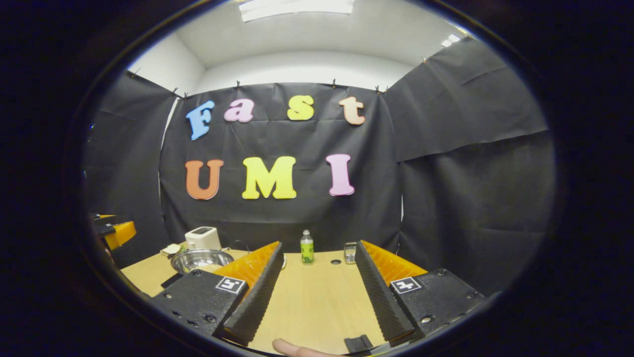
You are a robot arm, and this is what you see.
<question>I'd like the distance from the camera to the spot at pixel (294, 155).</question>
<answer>101.9cm</answer>
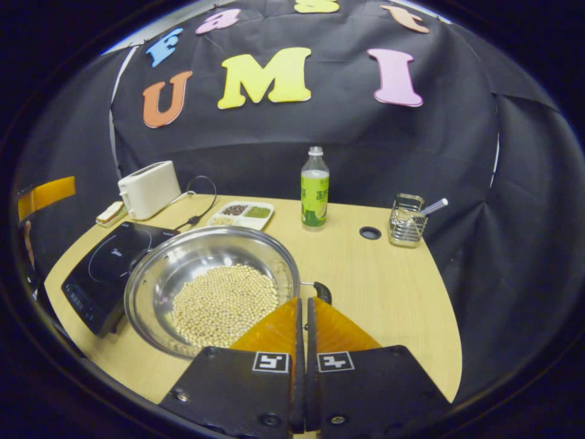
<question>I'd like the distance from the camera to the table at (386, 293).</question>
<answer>28.7cm</answer>
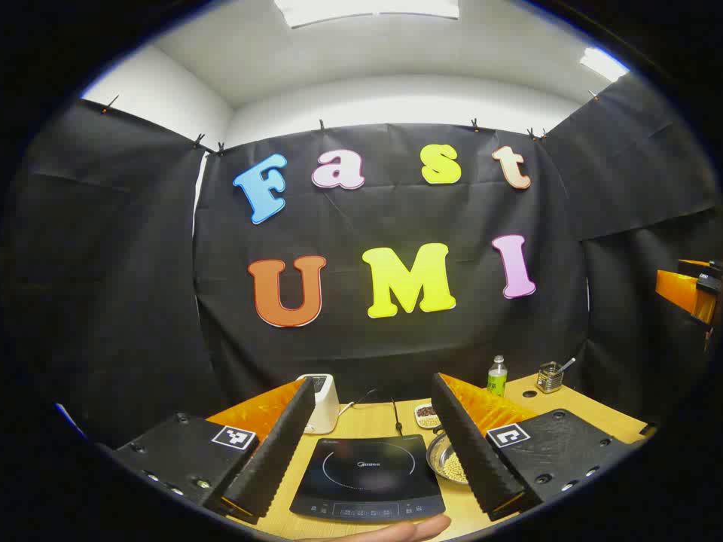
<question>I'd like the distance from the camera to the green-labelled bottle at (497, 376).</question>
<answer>53.1cm</answer>
